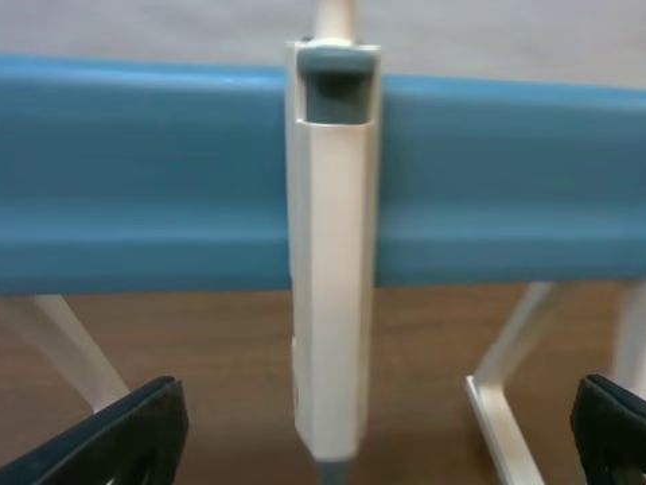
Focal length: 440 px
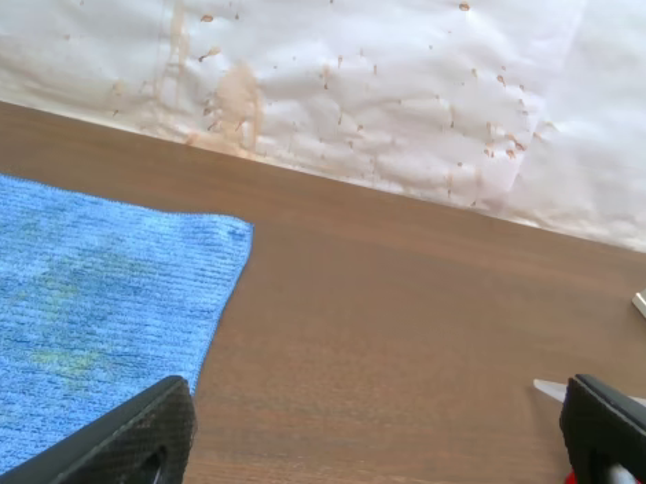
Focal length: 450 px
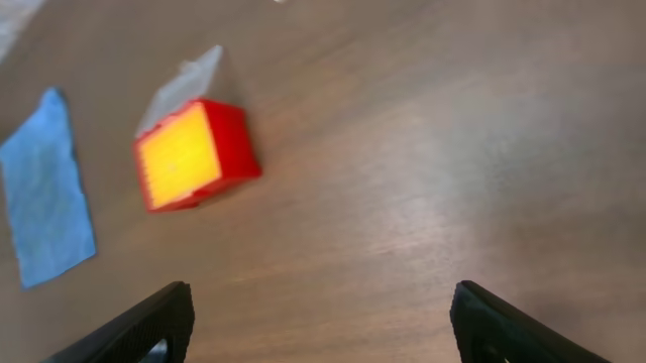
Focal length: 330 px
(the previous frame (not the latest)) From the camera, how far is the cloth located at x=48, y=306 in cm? The cloth located at x=48, y=306 sits 29.9 cm from the camera.
